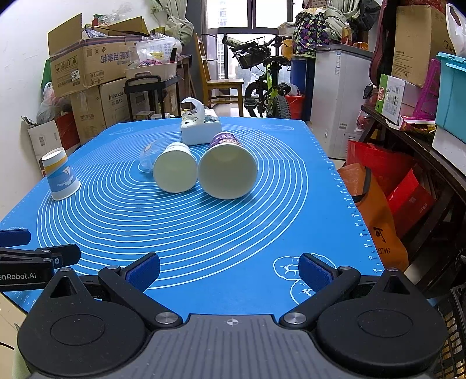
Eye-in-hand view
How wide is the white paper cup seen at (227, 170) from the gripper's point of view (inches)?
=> 3.1
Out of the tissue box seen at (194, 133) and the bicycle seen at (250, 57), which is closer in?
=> tissue box
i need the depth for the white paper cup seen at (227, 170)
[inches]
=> 11.2
